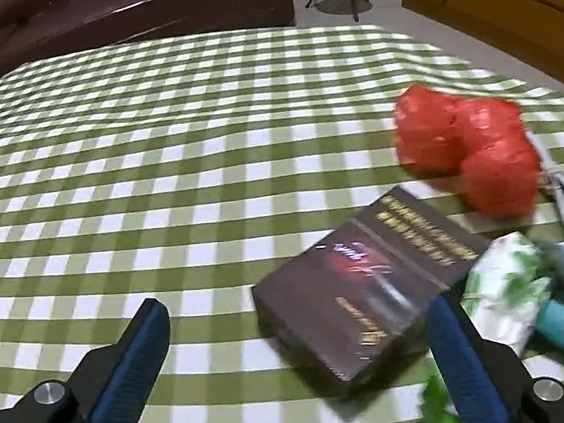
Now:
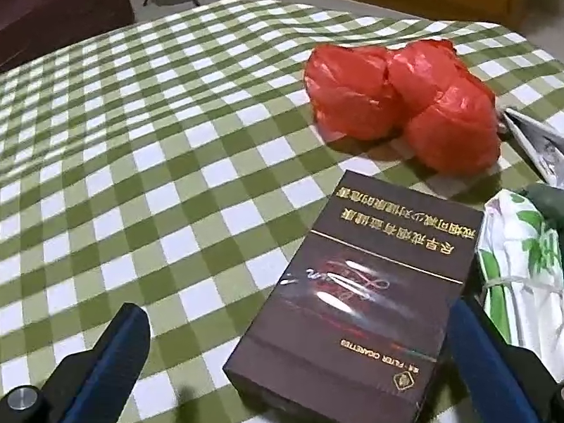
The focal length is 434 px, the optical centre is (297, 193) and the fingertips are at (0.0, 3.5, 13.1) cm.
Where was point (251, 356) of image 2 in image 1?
[273, 289]
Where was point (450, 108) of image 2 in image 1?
[495, 157]
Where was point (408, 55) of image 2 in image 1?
[475, 106]
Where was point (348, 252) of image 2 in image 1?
[369, 241]
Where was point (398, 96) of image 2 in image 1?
[459, 139]
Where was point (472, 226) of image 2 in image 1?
[477, 252]
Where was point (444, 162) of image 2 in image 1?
[483, 202]
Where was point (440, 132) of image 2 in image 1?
[483, 176]
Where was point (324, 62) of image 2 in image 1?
[412, 98]
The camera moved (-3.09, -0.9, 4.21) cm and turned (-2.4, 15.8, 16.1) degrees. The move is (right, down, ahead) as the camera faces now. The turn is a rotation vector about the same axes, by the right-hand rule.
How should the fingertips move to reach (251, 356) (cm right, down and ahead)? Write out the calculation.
In image 1: (273, 289)
Lens distortion: small
Without the rotation = (273, 289) rotated by (2.4, -15.8, -16.1) degrees = (177, 294)
Parallax in x = 177 - 251 = -74 px
Pixels from centre = 177 - 297 = -120 px
Depth = (focal length · move right - pixels from centre · move ahead) / parallax = (434 · (-3.09) - (-120) · 4.21) / (-74) = (-1341.06 - (-505.2)) / (-74) = -835.86 / (-74) = 11.3 cm
Right of the camera ≈ -1.3 cm
Down from the camera ≈ 4.5 cm
From the fingertips = (right, down, depth) - fingertips = (-1.3, 4.5, 11.3) - (0.0, 3.5, 13.1) = (-1.3, 1.0, -1.8) cm
Is that point where the fingertips would close? yes
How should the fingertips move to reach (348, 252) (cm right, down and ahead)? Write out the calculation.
In image 1: (369, 241)
Lens distortion: small
Without the rotation = (369, 241) rotated by (2.4, -15.8, -16.1) degrees = (258, 218)
Parallax in x = 258 - 348 = -90 px
Pixels from centre = 258 - 297 = -39 px
Depth = (focal length · move right - pixels from centre · move ahead) / parallax = (434 · (-3.09) - (-39) · 4.21) / (-90) = (-1341.06 - (-164.19)) / (-90) = -1176.87 / (-90) = 13.1 cm
Right of the camera = (x - centre x) · depth / focal length = (348 - 297) · 13.1 / 434 = 1.5 cm
Down from the camera = (y - centre y) · depth / focal length = (252 - 193) · 13.1 / 434 = 1.8 cm
From the fingertips = (right, down, depth) - fingertips = (1.5, 1.8, 13.1) - (0.0, 3.5, 13.1) = (1.5, -1.7, 0.0) cm
Is that point where the fingertips would close? maybe
